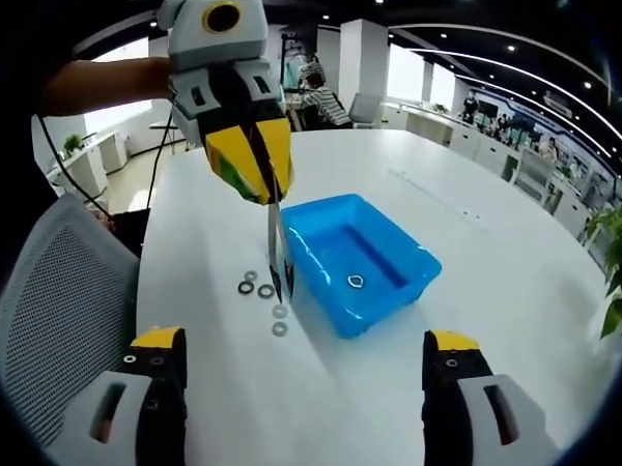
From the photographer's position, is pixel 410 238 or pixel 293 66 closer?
pixel 410 238

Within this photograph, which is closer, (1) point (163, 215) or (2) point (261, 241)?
(2) point (261, 241)

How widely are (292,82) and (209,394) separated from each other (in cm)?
208.1

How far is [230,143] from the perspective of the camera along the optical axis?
0.337 feet

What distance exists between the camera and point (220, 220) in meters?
0.34

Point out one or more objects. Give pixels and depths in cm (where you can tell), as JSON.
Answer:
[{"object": "container", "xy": [401, 288]}, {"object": "mesh chair", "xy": [58, 293]}, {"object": "tweezers", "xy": [273, 236]}, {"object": "loose washers", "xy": [261, 290], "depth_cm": 23.5}]

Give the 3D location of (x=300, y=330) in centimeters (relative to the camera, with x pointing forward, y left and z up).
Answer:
(19.8, 1.0, -9.6)

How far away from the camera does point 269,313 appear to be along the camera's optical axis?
0.21 metres

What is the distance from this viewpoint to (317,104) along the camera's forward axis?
2034mm

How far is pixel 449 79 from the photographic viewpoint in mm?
3926

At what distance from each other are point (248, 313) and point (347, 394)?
0.417 ft

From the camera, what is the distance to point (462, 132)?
1.88 m

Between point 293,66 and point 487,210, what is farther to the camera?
point 293,66

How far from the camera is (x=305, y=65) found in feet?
5.15

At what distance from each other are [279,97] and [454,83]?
22.611 feet

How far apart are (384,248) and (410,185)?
0.907 feet

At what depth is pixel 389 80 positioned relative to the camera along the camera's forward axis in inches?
144.90

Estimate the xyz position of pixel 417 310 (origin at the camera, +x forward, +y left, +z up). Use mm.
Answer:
(216, -121, -87)
